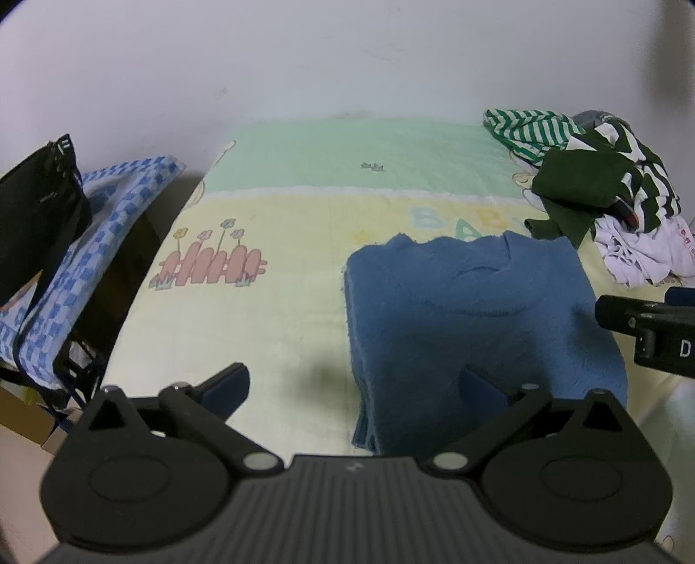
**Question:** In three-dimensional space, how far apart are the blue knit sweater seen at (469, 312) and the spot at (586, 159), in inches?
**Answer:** 13.4 in or so.

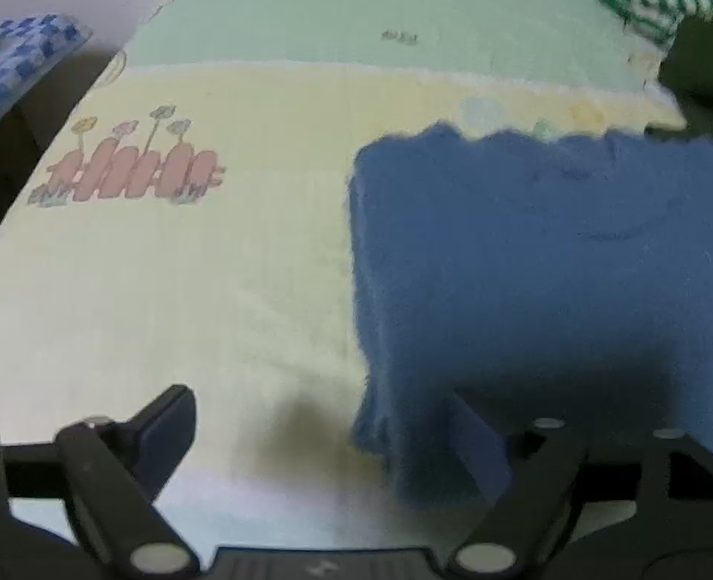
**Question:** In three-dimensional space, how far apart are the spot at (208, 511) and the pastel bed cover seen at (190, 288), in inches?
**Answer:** 4.5 in or so.

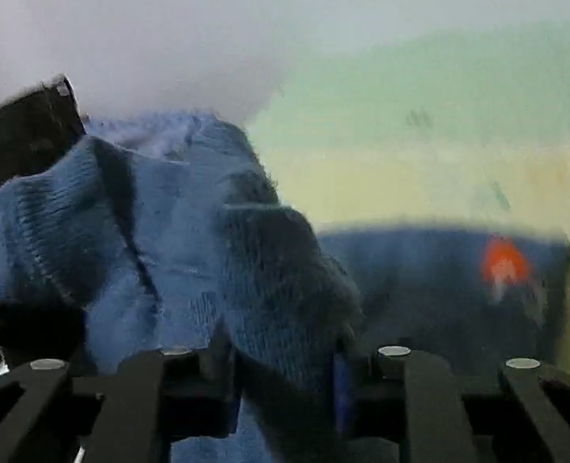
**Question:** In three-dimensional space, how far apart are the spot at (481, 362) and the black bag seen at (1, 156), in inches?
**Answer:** 26.6 in or so.

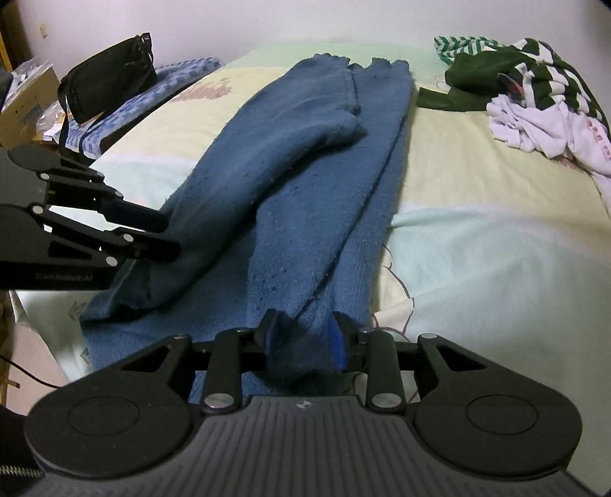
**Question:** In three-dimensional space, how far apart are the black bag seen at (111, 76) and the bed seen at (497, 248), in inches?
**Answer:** 32.0 in or so.

